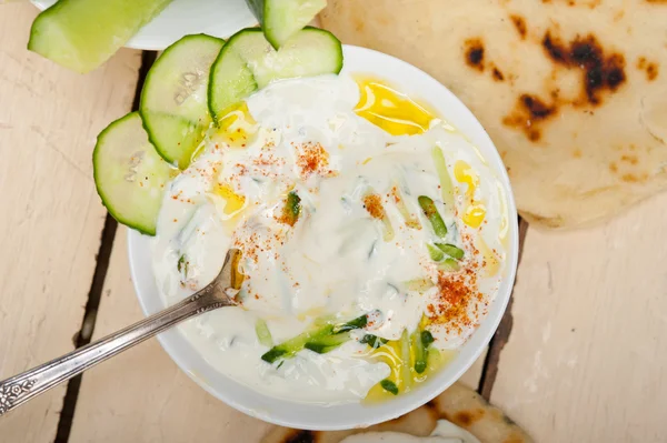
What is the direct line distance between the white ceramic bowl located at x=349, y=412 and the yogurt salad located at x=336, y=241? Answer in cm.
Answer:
~6.3 cm
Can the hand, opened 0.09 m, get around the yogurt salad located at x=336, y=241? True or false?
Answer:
False.
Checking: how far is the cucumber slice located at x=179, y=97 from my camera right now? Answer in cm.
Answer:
The depth is 38.5 cm.
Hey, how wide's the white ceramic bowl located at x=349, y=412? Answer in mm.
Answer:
Just about 133 mm.
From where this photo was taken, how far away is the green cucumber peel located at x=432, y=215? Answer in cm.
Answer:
38.2 cm from the camera.
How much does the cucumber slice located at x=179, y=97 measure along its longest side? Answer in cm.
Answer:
close to 4.5 cm
